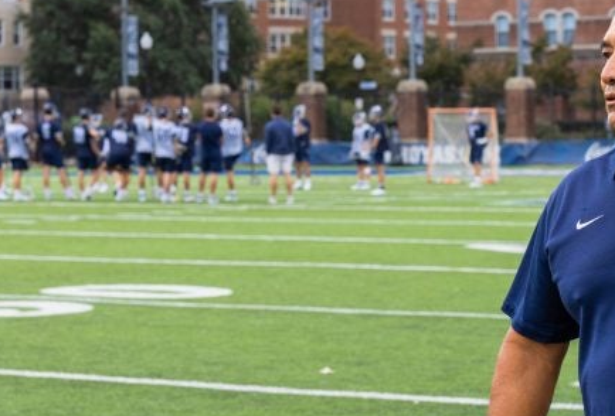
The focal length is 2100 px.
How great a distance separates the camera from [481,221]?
30.0 m

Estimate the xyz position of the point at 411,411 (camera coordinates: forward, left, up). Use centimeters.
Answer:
(1116, -55, -108)

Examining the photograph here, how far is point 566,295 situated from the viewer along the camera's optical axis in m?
4.25

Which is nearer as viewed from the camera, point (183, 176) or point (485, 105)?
point (183, 176)

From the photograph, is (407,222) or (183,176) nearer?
(407,222)

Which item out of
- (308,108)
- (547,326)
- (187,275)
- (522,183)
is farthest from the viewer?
(308,108)

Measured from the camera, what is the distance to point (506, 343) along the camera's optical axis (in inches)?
180

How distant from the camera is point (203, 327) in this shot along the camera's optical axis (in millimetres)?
15483

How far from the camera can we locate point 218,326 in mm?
15580

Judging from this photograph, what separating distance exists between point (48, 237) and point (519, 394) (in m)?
23.2

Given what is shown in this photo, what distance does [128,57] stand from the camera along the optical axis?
234 ft

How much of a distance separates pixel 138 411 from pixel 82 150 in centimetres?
2994

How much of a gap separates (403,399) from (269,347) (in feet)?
8.91

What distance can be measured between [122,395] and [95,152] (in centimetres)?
2985

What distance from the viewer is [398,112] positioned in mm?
71481

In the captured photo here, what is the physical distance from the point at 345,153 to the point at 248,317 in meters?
46.4

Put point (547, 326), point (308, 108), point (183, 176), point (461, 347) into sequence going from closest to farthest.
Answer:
point (547, 326)
point (461, 347)
point (183, 176)
point (308, 108)

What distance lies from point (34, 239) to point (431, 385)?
15.1 m

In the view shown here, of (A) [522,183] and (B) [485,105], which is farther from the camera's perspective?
(B) [485,105]

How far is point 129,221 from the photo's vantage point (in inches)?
1224

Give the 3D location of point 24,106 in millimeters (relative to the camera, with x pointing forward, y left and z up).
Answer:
(78339, 10448, 3750)

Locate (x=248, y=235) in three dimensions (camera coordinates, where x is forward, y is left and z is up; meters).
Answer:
(26.97, 0.75, -0.35)

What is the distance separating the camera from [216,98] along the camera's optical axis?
2852 inches
